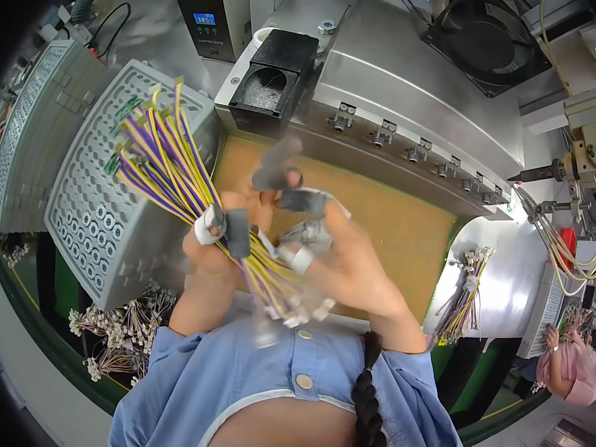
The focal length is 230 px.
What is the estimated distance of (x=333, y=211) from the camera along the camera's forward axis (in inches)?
7.26

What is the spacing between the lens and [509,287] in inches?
18.24

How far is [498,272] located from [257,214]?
2.290ft

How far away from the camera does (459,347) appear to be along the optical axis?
703 millimetres

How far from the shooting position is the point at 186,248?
0.171 metres

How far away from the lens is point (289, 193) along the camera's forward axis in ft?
0.610

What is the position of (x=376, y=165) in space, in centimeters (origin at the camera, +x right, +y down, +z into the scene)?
(12.6, -9.6, 34.7)

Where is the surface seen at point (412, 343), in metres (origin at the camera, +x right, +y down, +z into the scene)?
(0.155, 0.166, 0.254)

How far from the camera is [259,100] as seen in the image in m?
0.241

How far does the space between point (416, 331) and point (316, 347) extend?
0.148 m

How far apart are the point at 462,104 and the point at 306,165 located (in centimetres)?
28.3

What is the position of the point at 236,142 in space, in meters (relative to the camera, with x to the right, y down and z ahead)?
(-0.102, -0.132, 0.348)

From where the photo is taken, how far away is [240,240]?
0.528 feet

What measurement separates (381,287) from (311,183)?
22.5 centimetres

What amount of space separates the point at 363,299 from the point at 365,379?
0.324 feet

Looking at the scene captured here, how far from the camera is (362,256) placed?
7.13 inches

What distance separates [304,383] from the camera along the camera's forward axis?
7.31 inches
